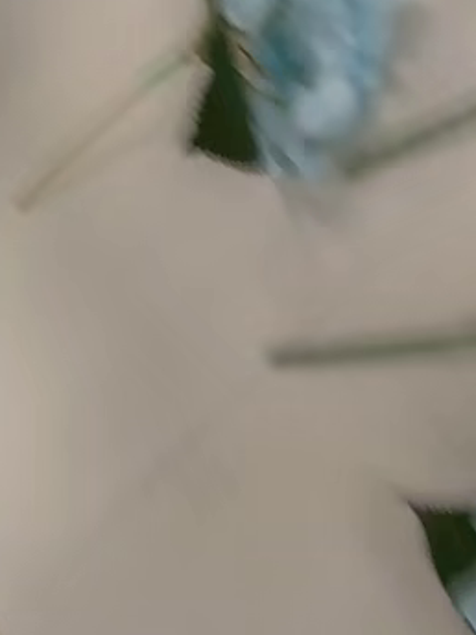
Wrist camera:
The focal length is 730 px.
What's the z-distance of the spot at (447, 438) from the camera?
31.5 centimetres or so.
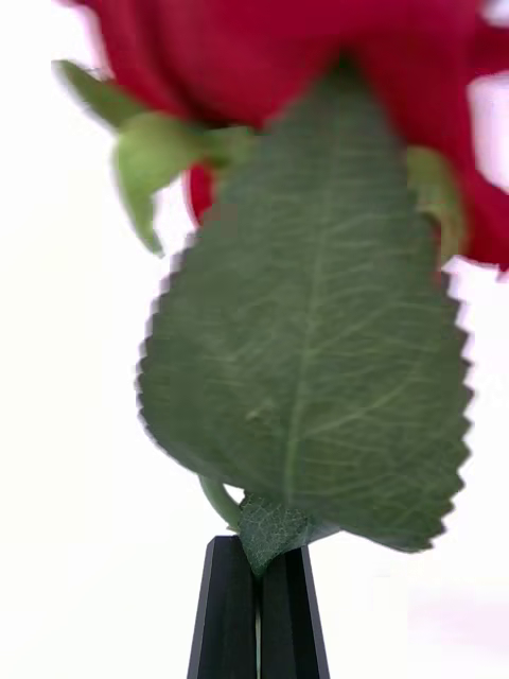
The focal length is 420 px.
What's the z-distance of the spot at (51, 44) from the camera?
15.0 centimetres or so.
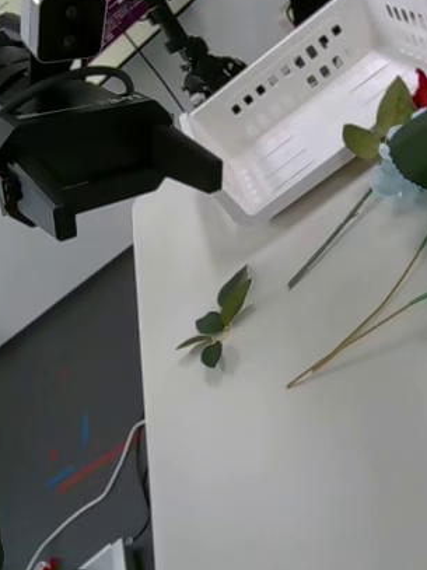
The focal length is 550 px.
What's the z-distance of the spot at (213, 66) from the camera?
103.6 centimetres or so.
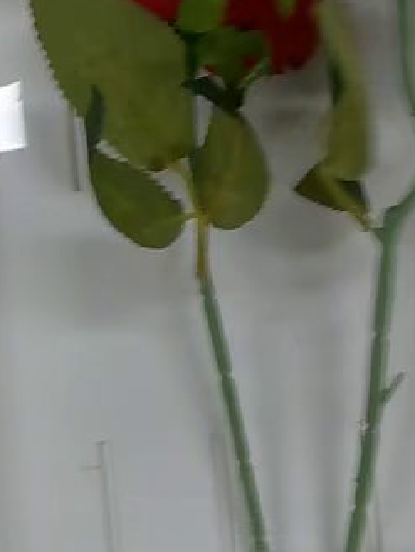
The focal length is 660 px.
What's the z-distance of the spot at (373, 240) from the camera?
26.6 centimetres or so.
